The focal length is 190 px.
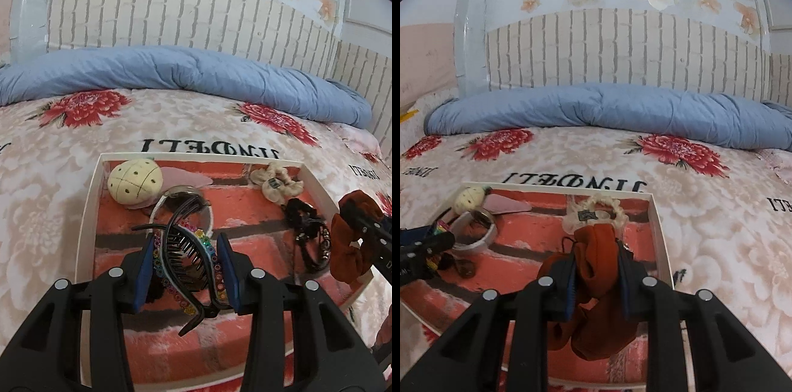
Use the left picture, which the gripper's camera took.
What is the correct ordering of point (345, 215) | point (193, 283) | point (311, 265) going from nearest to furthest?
point (193, 283) → point (345, 215) → point (311, 265)

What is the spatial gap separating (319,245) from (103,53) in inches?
30.04

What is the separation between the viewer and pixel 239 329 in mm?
128

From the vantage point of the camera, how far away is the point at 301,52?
2.547 ft

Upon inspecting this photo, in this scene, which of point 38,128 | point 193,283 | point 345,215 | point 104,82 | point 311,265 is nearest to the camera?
point 193,283

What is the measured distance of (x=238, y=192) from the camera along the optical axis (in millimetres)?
249

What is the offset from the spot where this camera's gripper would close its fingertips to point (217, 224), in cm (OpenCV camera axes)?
(3.1, 0.0, 7.4)

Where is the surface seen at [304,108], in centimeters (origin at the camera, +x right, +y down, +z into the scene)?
(44.7, -35.0, 60.8)

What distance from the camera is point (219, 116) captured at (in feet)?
1.43

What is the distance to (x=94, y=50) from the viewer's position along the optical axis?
450mm

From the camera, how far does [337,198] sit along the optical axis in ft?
0.96

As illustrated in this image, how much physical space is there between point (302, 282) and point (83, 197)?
27.1cm

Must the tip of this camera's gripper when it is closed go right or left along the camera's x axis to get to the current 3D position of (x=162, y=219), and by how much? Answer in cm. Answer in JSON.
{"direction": "left", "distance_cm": 2.5}

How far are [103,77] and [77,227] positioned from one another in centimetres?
51.6

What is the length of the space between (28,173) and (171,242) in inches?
10.11

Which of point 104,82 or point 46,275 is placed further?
point 104,82

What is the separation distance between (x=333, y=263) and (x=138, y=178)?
22.6cm

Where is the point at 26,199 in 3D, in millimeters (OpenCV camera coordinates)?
(-216, 6, 165)

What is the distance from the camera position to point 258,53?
0.80 m

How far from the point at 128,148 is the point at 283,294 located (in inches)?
11.00

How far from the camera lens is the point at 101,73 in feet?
1.41

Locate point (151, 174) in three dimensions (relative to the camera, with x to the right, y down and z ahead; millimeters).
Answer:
(-44, -21, 181)

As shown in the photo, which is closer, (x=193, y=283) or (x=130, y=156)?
(x=193, y=283)

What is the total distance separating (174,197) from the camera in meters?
0.18

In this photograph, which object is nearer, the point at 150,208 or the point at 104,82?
the point at 150,208

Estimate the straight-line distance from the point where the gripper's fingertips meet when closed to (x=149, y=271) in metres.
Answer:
0.05

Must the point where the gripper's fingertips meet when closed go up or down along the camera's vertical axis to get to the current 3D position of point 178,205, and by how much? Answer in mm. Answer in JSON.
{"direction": "up", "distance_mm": 23}
